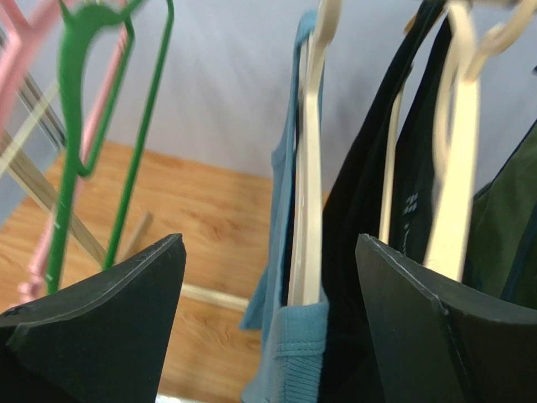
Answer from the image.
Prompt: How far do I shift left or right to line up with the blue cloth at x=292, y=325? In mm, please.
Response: right: 9 mm

